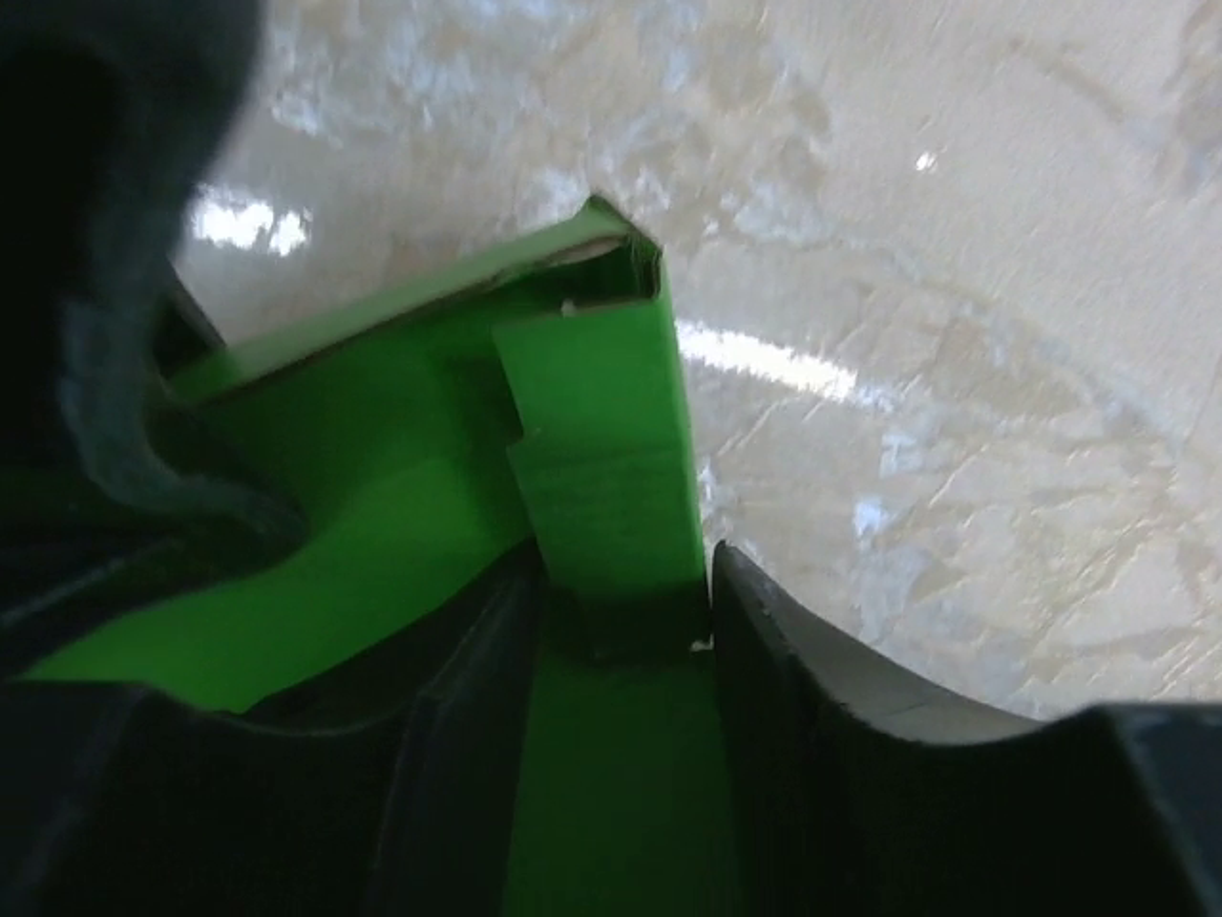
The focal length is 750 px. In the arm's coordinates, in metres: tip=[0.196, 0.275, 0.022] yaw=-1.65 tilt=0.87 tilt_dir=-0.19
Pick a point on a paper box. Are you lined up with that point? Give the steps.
Paper box: pixel (382, 459)
Going straight down, the gripper lands at: (619, 560)
Error right in the image ≈ -0.041 m
Error up in the image ≈ 0.020 m
Image right, in the arm's axes = (cos(yaw), sin(yaw)) = (cos(-1.65), sin(-1.65)) = (-0.079, -0.997)
Image up, in the arm's axes = (-sin(yaw), cos(yaw)) = (0.997, -0.079)
Move = error right × image right + error up × image up = -0.041 × (-0.079, -0.997) + 0.020 × (0.997, -0.079) = (0.023, 0.039) m
Target = tip + move = (0.196, 0.275) + (0.023, 0.039) = (0.219, 0.314) m
Length of the move = √(0.023² + 0.039²) = 0.045 m
Lined up (within 0.02 m)? 0.045 ≥ 0.02, so no
